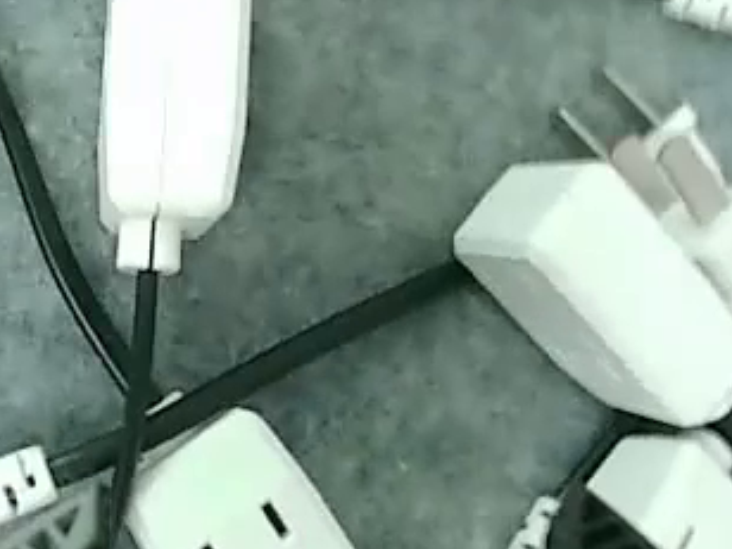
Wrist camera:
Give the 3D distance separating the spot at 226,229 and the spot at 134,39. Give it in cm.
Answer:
3.9 cm
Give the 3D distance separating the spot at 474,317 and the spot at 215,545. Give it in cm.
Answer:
5.9 cm
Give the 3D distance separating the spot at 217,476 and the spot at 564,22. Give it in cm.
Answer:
8.9 cm
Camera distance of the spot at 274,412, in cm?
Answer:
17.6 cm
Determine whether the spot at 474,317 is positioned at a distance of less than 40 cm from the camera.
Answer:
Yes
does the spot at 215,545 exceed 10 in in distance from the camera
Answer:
No
